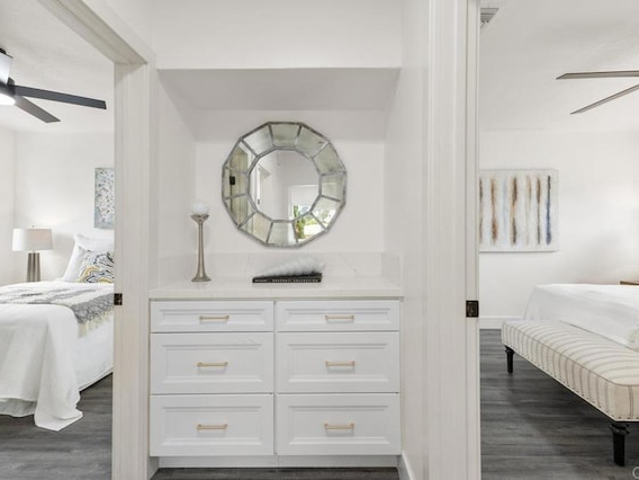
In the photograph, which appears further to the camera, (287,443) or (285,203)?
(285,203)

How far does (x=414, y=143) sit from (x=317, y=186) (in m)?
0.99

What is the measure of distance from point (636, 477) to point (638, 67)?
2908 mm

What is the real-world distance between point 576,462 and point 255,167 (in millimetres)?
2473

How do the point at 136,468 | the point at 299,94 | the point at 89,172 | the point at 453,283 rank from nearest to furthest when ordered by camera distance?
the point at 453,283
the point at 136,468
the point at 299,94
the point at 89,172

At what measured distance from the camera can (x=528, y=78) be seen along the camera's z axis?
2997mm

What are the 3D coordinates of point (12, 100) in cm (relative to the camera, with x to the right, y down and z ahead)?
(-207, -94, 258)

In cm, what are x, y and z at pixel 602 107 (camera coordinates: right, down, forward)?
(282, -132, 367)

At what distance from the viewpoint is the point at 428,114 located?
1.35m

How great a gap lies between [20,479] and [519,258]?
4836 millimetres

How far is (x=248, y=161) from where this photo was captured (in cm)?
247

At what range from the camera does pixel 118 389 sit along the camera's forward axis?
1781 millimetres

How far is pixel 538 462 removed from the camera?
6.37ft

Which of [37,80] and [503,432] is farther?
[37,80]

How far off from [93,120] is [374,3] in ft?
11.3

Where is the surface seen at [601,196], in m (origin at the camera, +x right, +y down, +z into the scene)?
(3.46, -0.53, 4.52)

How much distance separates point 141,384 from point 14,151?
435 centimetres

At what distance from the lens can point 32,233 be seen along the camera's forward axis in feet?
14.1

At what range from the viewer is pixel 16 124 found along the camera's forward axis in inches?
170

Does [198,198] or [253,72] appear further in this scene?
[198,198]

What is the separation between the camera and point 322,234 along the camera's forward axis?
246cm

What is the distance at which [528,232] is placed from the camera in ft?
14.8

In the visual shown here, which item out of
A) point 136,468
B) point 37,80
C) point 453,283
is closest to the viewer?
point 453,283
